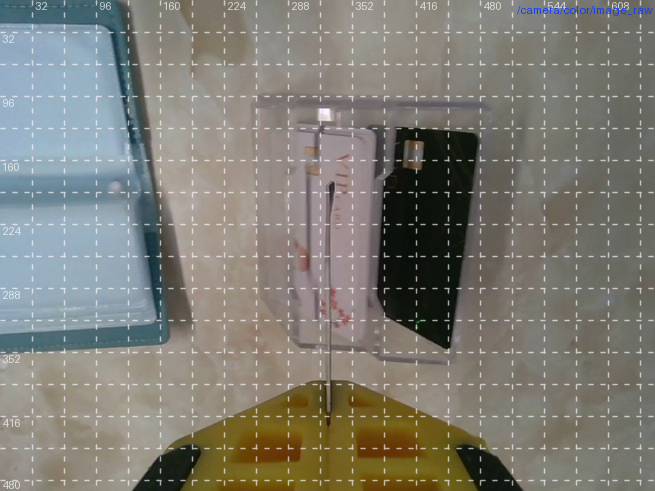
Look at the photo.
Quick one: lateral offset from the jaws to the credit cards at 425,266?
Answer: Just about 1.5 inches right.
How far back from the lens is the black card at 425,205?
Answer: Around 6.0 inches.
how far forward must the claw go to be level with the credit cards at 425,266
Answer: It's 2.8 inches.
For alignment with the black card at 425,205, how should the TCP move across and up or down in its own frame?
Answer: Move 1.4 inches right and 0.8 inches up to align with the black card at 425,205.
